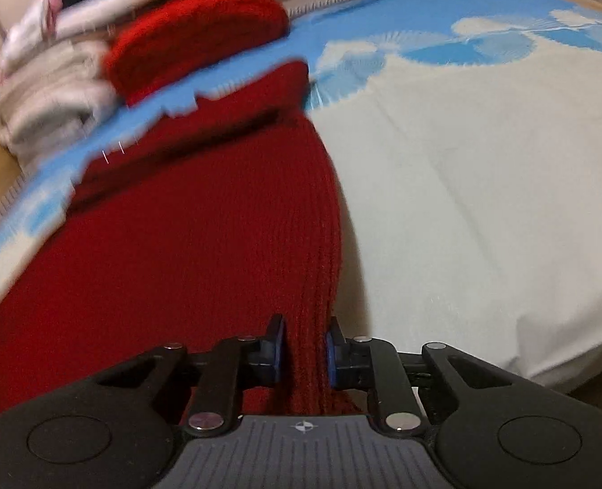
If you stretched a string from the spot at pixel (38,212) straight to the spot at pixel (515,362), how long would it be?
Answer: Straight line: 877 millimetres.
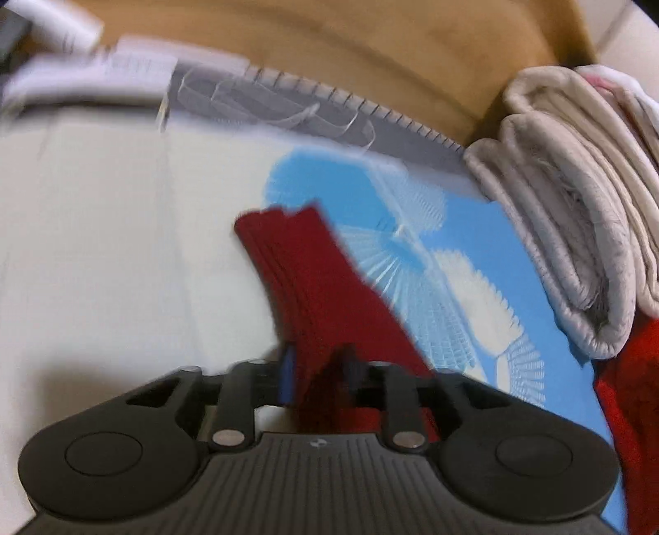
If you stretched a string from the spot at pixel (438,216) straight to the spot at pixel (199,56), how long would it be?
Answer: Straight line: 343 millimetres.
